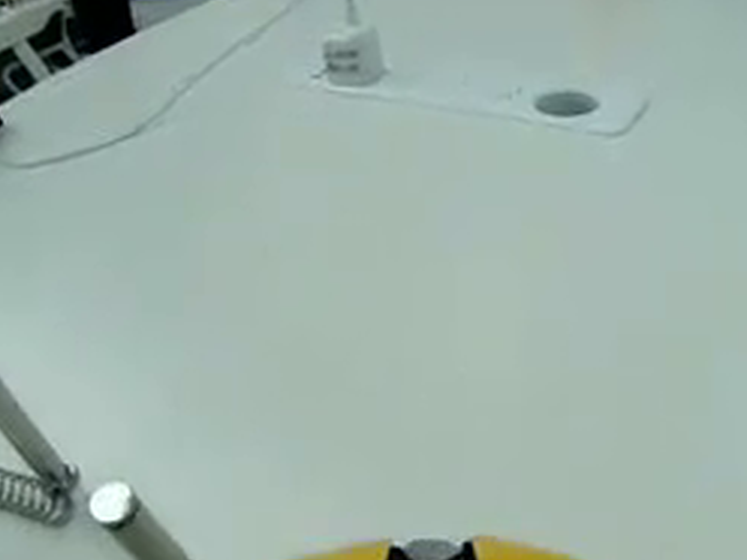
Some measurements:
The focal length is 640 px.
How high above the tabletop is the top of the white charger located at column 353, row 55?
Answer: Its top is 3.9 cm up.
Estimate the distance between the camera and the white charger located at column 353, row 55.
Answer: About 44.5 cm.
